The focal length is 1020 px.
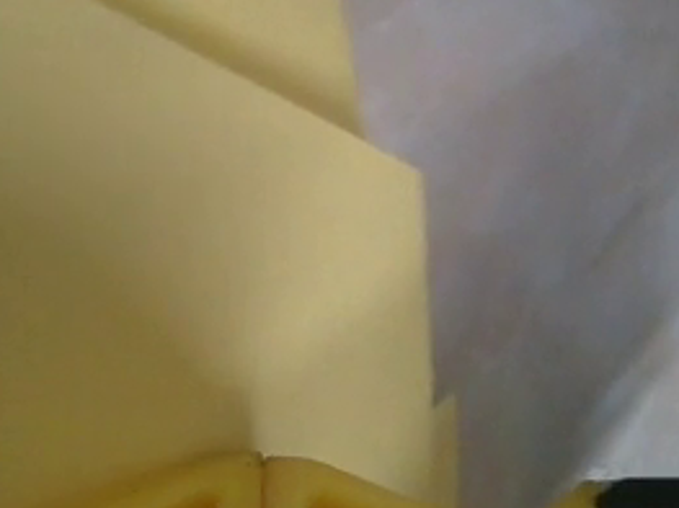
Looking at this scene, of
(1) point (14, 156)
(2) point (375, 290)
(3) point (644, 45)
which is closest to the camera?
(1) point (14, 156)

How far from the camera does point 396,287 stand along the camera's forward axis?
122 millimetres

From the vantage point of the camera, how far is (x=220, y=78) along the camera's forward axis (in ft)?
0.296

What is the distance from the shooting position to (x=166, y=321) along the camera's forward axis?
0.303 feet

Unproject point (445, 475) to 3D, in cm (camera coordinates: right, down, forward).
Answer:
(1.4, 3.0, 14.6)

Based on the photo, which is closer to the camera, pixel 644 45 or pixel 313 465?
pixel 313 465

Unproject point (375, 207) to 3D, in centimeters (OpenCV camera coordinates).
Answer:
(0.4, -0.5, 11.5)

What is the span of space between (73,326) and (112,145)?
0.015 m

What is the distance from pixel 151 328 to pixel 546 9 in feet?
0.255

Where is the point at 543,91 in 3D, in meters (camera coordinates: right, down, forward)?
(0.029, -0.023, 0.145)

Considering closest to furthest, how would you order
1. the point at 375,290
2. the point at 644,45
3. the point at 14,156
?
the point at 14,156
the point at 375,290
the point at 644,45

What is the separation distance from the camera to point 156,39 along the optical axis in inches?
3.27

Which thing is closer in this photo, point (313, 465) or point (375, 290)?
point (313, 465)

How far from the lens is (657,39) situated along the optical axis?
0.170m

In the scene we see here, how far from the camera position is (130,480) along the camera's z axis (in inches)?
3.64

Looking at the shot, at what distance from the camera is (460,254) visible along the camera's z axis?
0.138 meters

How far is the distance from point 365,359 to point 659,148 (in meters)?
0.087

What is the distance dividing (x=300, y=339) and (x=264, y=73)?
28mm

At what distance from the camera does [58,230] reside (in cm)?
8.1

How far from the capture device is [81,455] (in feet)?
0.289

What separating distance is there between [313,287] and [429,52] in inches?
1.31

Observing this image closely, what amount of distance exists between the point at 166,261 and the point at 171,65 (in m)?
0.018
